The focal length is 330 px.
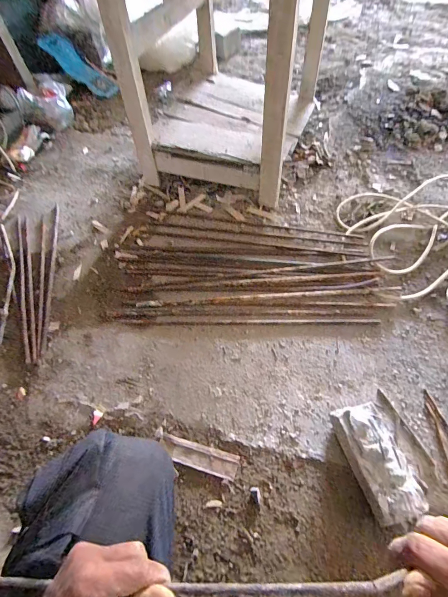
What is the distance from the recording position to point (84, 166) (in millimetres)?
1198

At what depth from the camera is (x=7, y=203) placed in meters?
1.108

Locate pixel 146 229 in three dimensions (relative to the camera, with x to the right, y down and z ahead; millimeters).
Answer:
(-236, -210, 996)

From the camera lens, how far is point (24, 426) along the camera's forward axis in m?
0.692

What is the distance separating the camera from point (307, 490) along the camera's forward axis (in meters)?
0.591

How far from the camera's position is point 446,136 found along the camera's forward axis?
114.5cm

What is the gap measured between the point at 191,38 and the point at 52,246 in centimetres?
134.1

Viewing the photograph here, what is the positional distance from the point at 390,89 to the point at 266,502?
155.1cm

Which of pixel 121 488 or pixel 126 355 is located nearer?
pixel 121 488

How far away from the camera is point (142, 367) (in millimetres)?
745

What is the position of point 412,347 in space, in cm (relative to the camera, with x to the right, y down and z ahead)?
(42.4, 11.0, 73.3)

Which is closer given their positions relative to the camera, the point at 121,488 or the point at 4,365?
the point at 121,488

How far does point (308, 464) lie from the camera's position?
0.612 metres

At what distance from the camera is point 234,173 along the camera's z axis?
100.0cm

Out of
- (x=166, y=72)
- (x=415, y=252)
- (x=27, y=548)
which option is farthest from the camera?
(x=166, y=72)

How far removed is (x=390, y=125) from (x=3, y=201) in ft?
4.562

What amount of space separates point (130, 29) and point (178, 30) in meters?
1.031

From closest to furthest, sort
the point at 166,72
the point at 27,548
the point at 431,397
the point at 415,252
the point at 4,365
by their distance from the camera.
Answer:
the point at 27,548 < the point at 431,397 < the point at 4,365 < the point at 415,252 < the point at 166,72

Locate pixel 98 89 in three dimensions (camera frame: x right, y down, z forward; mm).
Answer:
(-570, -952, 1486)

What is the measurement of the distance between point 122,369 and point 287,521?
447mm

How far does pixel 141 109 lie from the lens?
90.1cm

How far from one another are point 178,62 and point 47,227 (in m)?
1.227
